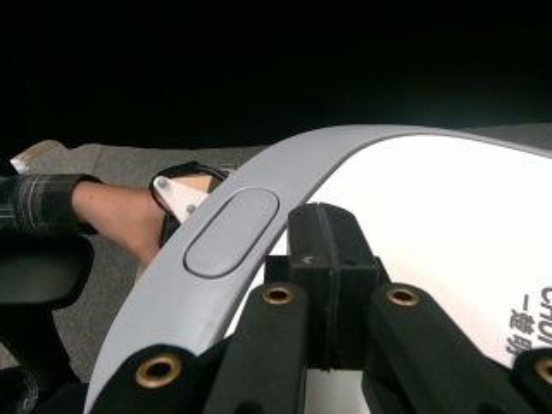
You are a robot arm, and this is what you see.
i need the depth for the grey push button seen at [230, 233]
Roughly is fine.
About 13 centimetres
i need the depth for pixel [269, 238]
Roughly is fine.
About 13 centimetres
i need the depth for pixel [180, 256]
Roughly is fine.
About 13 centimetres
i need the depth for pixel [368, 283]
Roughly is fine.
About 8 centimetres
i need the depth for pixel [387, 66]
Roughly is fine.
About 116 centimetres
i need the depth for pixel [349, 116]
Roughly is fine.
About 129 centimetres
